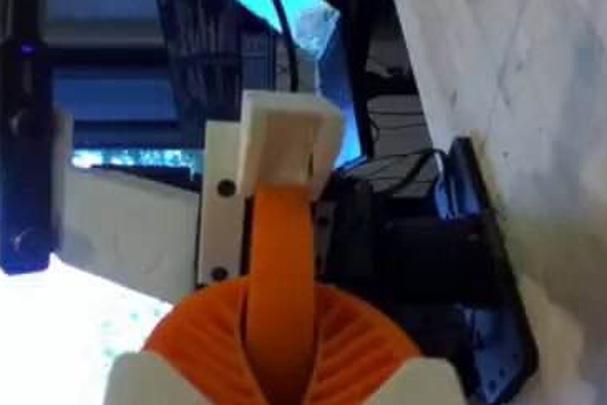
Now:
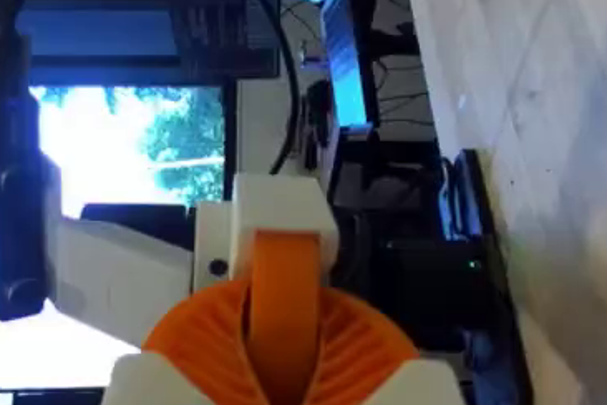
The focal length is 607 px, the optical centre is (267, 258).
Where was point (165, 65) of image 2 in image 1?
[163, 127]
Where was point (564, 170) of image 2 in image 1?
[555, 125]
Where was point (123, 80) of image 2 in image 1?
[122, 143]
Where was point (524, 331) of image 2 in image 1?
[525, 294]
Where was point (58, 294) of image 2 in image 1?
[65, 242]
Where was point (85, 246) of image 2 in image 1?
[93, 190]
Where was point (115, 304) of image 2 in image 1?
[120, 248]
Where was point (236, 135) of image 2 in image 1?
hidden
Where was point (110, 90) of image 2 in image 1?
[109, 152]
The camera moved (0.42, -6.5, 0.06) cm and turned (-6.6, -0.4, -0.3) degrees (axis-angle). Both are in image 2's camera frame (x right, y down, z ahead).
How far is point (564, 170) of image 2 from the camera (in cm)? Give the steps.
Same point in image 1: (555, 125)
Lens distortion: small
With the camera's turn undone = (555, 125) rotated by (6.6, 0.4, 0.3) degrees = (571, 50)
Parallax in y = 50 − 170 = -120 px
Pixels from centre = 50 − 258 = -208 px
Depth = (focal length × move down − pixels from centre × move ahead) ÷ parallax = (607 × (-6.5) − (-208) × 0.06) ÷ (-120) = (-3945.5 − (-12.48)) ÷ (-120) = -3933.02 ÷ (-120) = 32.8 cm
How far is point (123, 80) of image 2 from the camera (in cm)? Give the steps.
Same point in image 1: (122, 143)
Lens distortion: small
With the camera's turn undone = (122, 143) rotated by (6.6, 0.4, 0.3) degrees = (123, 68)
Parallax in y = 68 − 80 = -12 px
Pixels from centre = 68 − 258 = -190 px
Depth = (focal length × move down − pixels from centre × move ahead) ÷ parallax = (607 × (-6.5) − (-190) × 0.06) ÷ (-12) = (-3945.5 − (-11.4)) ÷ (-12) = -3934.1 ÷ (-12) = 327.8 cm
